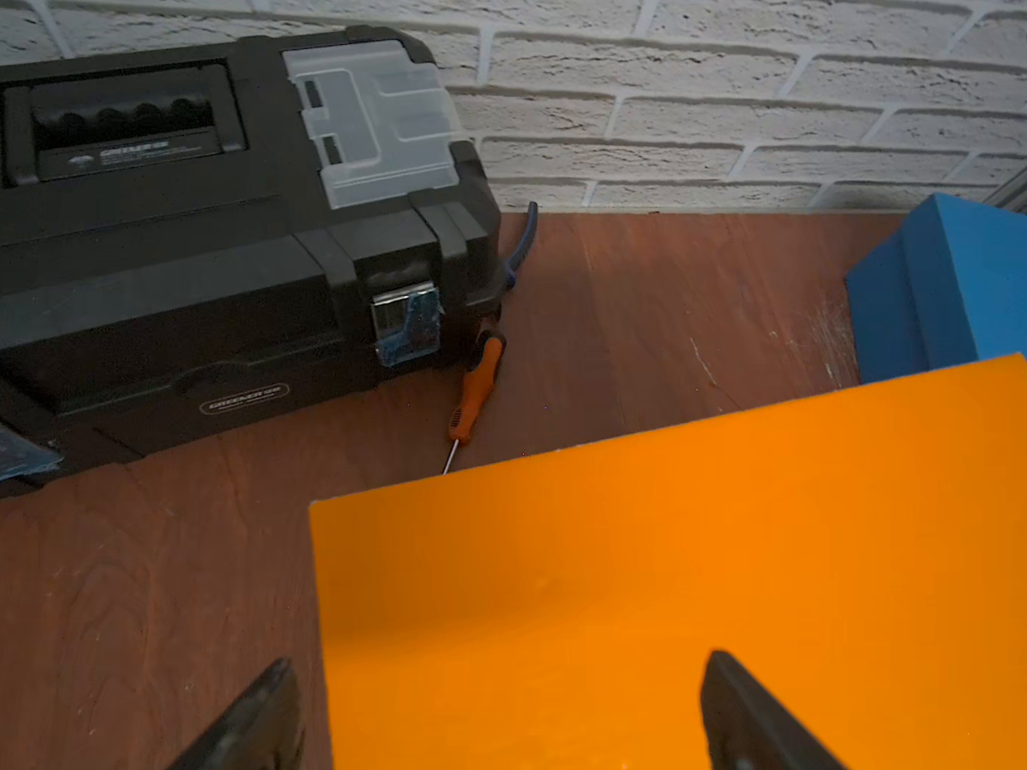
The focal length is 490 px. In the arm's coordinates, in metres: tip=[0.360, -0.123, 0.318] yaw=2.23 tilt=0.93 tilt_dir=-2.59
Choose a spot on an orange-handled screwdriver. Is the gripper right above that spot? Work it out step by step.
Orange-handled screwdriver: pixel (474, 389)
Where the gripper would land: (478, 655)
Offset right in the picture ≈ 0.011 m
Offset up in the picture ≈ 0.187 m
Picture right, in the arm's axes = (cos(yaw), sin(yaw)) = (cos(2.23), sin(2.23)) = (-0.612, 0.790)
Picture up, in the arm's axes = (-sin(yaw), cos(yaw)) = (-0.790, -0.612)
Move = offset right * picture right + offset up * picture up = 0.011 * (-0.612, 0.790) + 0.187 * (-0.790, -0.612) = (-0.154, -0.106) m
New position = tip + move = (0.360, -0.123) + (-0.154, -0.106) = (0.206, -0.229) m
Length of the move = sqrt((-0.154)^2 + (-0.106)^2) = 0.187 m
Lined up (within 0.02 m)? 0.187 >= 0.02, so no
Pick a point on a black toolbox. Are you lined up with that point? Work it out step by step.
Black toolbox: pixel (135, 260)
Where the gripper would land: (478, 655)
Offset right in the picture ≈ -0.179 m
Offset up in the picture ≈ 0.173 m
Picture right, in the arm's axes = (cos(yaw), sin(yaw)) = (cos(2.23), sin(2.23)) = (-0.612, 0.790)
Picture up, in the arm's axes = (-sin(yaw), cos(yaw)) = (-0.790, -0.612)
Move = offset right * picture right + offset up * picture up = -0.179 * (-0.612, 0.790) + 0.173 * (-0.790, -0.612) = (-0.027, -0.247) m
New position = tip + move = (0.360, -0.123) + (-0.027, -0.247) = (0.333, -0.370) m
Length of the move = sqrt((-0.027)^2 + (-0.247)^2) = 0.248 m
Lined up (within 0.02 m)? 0.248 >= 0.02, so no
